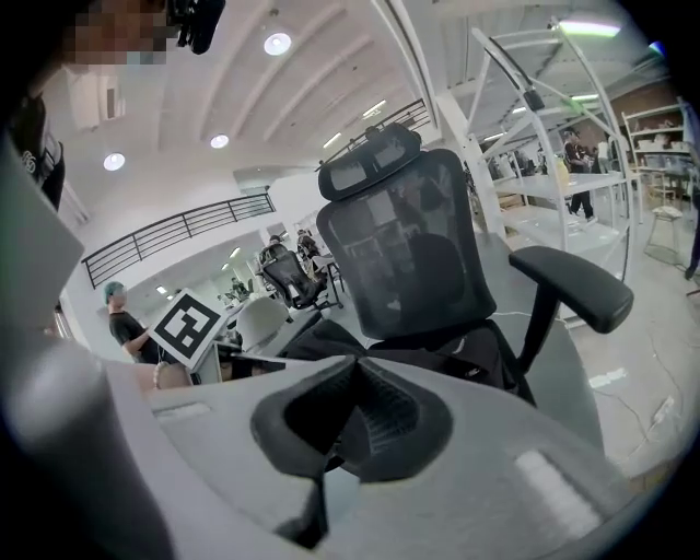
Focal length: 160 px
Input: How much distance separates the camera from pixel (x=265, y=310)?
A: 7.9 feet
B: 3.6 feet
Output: B
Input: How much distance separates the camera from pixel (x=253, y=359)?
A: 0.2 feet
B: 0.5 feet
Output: B
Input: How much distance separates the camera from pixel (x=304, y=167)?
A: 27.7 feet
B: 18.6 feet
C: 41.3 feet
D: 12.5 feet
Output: B
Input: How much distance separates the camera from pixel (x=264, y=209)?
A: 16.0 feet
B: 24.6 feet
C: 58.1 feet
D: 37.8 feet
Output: A
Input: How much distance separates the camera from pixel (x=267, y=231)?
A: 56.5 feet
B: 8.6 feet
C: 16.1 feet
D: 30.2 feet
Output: C
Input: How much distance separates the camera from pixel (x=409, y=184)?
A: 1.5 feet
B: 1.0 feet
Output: A
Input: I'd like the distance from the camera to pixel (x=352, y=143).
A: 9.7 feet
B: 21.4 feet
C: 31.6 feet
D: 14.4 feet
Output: D
